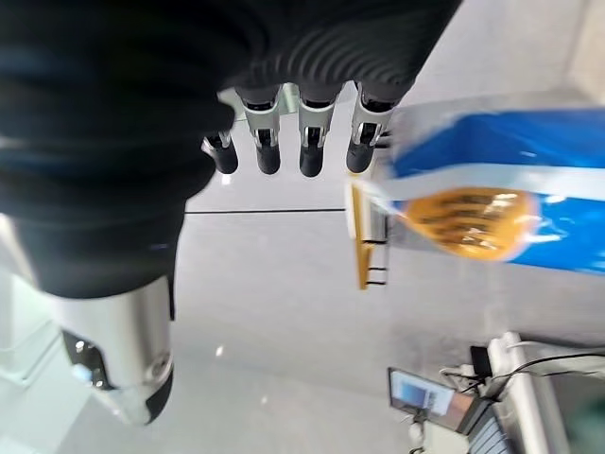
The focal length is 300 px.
Query: I need to know: is the spot at (218, 113) nearer the camera than the spot at (102, 331) is?
Result: yes
Query: The spot at (314, 97): more than 19 cm from the lens or not?
Result: no
Query: What's the straight distance from the spot at (314, 97) over to the spot at (75, 284)? Tell me briefly.
Result: ~11.7 cm
Query: Work out how far the spot at (64, 199) is from the camera's viewpoint. Tell me briefly.
Result: It's roughly 6.4 cm from the lens.
Query: What depth does the camera see the spot at (399, 94) at? Tell me briefly.
Result: Somewhere near 10.7 cm.
Query: Work out how far the spot at (154, 269) is from the camera's viewpoint. Tell me briefly.
Result: 9.4 cm from the camera.
